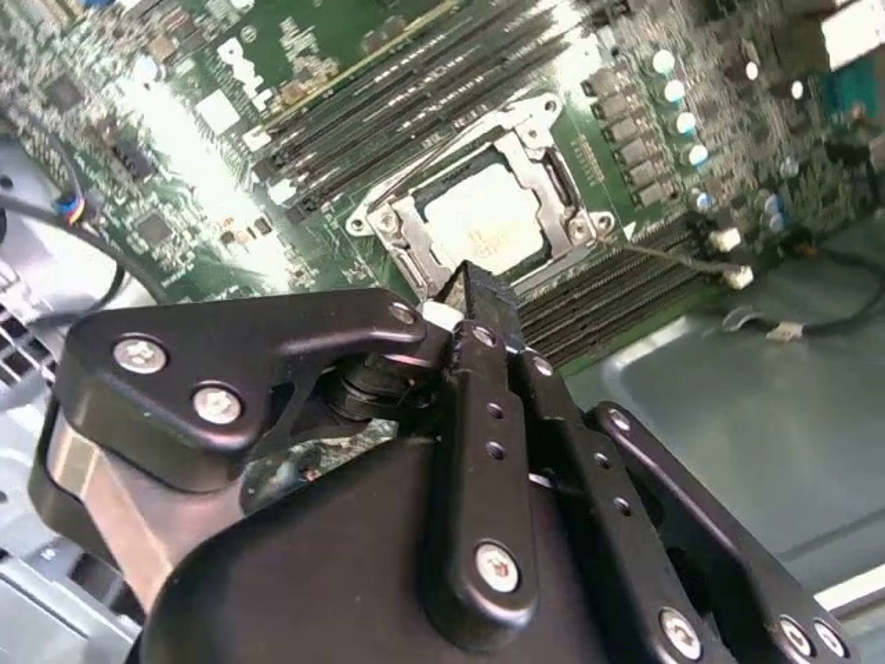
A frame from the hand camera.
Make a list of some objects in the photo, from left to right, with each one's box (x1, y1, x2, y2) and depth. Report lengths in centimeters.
- black cable: [0, 192, 167, 304]; 21.8 cm
- green circuit board: [0, 0, 866, 302]; 22.5 cm
- black cable: [0, 105, 84, 199]; 21.9 cm
- black cable: [28, 263, 127, 328]; 25.7 cm
- black memory slot: [270, 0, 531, 147]; 21.6 cm
- black memory slot: [271, 12, 552, 173]; 22.4 cm
- black memory slot: [297, 35, 568, 210]; 22.9 cm
- black memory slot: [520, 220, 690, 324]; 25.1 cm
- black memory slot: [527, 273, 708, 367]; 27.0 cm
- black cable: [596, 235, 747, 275]; 25.5 cm
- black cable: [737, 248, 885, 338]; 21.1 cm

